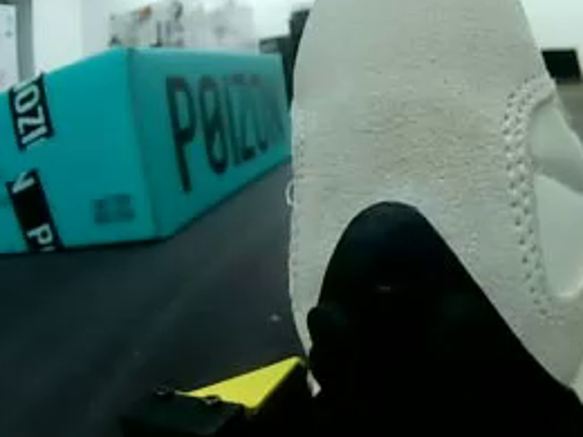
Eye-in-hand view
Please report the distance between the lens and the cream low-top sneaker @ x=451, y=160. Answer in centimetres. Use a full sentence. The estimated depth of the cream low-top sneaker @ x=451, y=160 from the camera is 7.3 cm.
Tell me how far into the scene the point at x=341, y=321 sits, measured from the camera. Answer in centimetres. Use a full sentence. The point at x=341, y=321 sits 8.0 cm from the camera.
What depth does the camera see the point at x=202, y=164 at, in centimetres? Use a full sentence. The z-distance from the camera to the point at x=202, y=164 is 46.4 cm.
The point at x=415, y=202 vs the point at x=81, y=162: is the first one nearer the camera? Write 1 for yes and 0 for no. 1
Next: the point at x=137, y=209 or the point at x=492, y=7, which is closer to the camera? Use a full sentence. Of the point at x=137, y=209 and the point at x=492, y=7, the lower depth value goes to the point at x=492, y=7.
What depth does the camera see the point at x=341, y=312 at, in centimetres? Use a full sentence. The point at x=341, y=312 is at a depth of 8.1 cm.
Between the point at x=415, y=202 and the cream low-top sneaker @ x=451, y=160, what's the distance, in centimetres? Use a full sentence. The cream low-top sneaker @ x=451, y=160 lies at a distance from the point at x=415, y=202 of about 0.9 cm.
